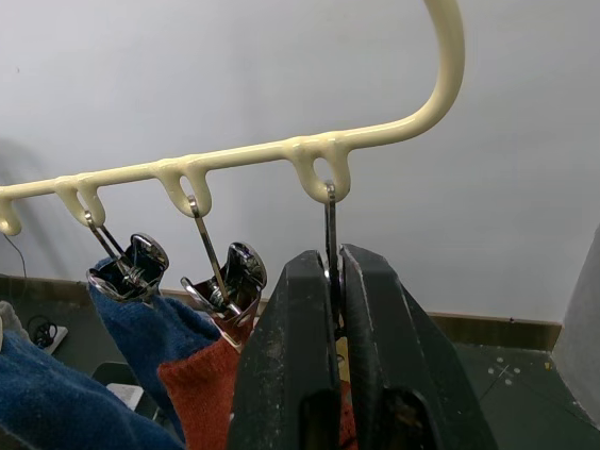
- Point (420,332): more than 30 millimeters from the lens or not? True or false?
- True.
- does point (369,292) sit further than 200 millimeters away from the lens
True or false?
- False.
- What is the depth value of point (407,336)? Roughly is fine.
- 69 millimeters.
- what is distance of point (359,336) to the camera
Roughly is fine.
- 75 millimeters.
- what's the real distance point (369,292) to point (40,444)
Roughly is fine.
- 205 millimeters.
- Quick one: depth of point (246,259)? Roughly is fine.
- 144 millimeters.
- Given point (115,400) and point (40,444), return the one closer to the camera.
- Point (40,444).
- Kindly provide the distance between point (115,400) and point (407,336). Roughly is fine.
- 260 millimeters.
